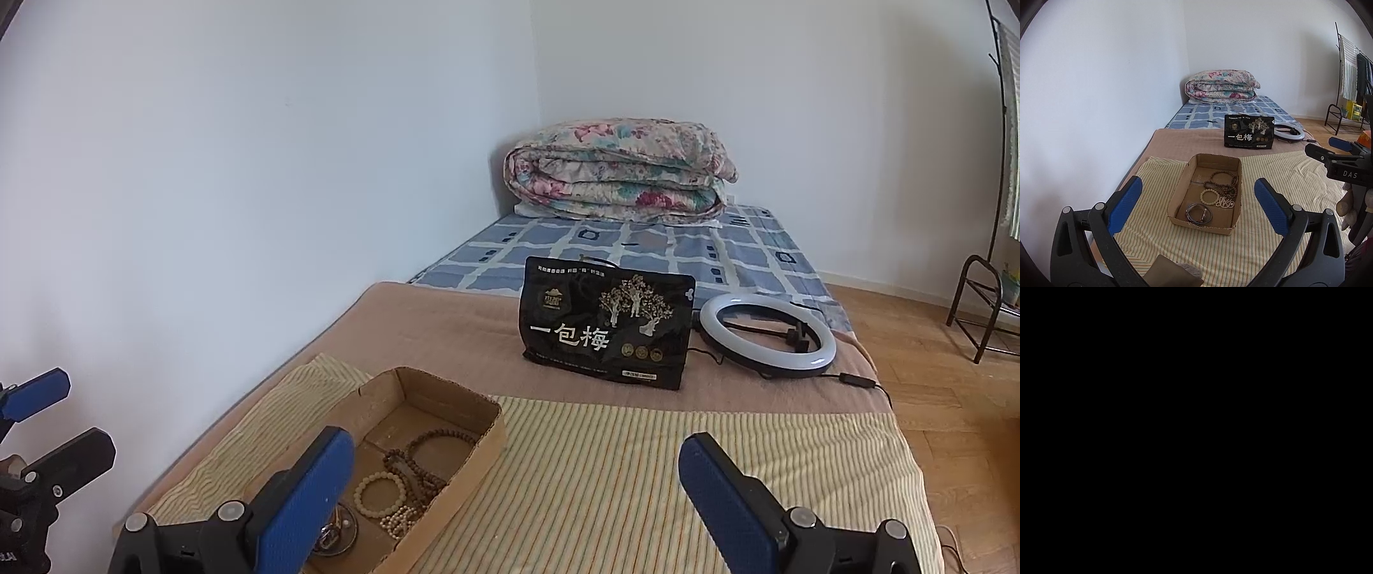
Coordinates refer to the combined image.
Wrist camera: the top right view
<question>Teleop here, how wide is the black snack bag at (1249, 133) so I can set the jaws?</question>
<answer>0.150m, roughly.</answer>
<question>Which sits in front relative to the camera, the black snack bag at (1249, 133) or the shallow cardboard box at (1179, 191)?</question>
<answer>The shallow cardboard box, I think.</answer>
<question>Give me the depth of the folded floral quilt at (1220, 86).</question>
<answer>Roughly 1.223m from the viewpoint.</answer>
